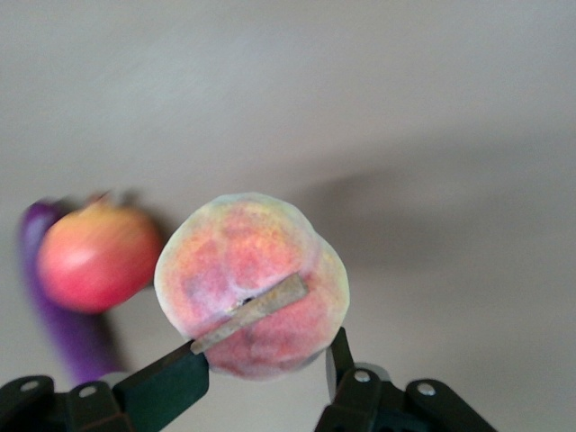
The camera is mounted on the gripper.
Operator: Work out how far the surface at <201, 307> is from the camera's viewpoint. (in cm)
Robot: 11.9
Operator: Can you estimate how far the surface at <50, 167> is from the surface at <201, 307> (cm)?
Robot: 24.0
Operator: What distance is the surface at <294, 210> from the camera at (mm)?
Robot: 133
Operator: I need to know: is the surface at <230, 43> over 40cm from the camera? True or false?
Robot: False.
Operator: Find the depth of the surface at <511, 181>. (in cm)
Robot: 27.6
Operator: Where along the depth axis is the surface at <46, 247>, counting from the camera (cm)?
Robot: 23.5
